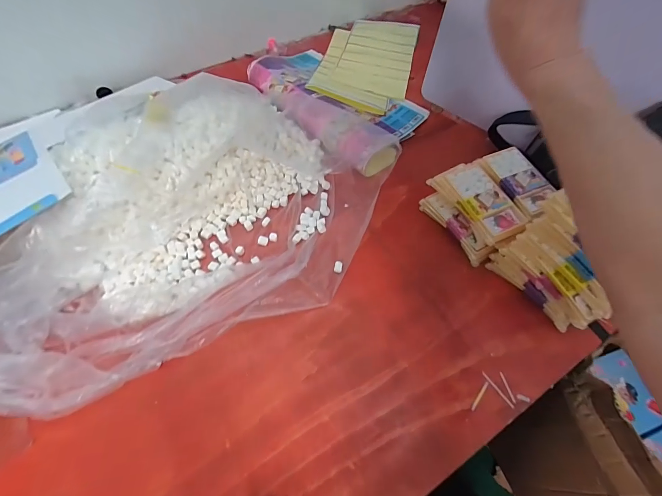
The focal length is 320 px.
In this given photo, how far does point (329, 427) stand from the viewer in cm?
39.6

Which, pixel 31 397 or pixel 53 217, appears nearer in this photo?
pixel 31 397

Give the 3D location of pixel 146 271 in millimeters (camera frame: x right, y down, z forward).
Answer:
(-273, 34, 469)

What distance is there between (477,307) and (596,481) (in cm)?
29.3

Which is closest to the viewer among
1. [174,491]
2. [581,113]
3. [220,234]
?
[581,113]

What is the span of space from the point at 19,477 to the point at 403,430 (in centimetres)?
44.4

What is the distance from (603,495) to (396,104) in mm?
743

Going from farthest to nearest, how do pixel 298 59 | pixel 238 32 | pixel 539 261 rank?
pixel 238 32 > pixel 298 59 > pixel 539 261

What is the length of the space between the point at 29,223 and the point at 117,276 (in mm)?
126

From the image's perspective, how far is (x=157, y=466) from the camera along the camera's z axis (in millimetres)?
368

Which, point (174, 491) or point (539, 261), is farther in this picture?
point (539, 261)

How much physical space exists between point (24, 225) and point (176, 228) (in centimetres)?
18.3

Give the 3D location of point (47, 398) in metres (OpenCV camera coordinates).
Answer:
(-0.317, 0.168, 0.355)

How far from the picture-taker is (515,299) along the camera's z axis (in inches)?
19.04

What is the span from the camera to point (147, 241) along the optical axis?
490mm

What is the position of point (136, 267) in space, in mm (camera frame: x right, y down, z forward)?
(-286, 29, 469)

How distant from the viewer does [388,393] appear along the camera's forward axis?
41.8 cm

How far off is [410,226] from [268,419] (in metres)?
0.361

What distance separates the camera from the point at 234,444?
388 millimetres

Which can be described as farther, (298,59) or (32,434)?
(298,59)

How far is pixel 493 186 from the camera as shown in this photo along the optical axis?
50.7cm

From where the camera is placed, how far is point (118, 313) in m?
0.412

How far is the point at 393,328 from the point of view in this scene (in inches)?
18.05
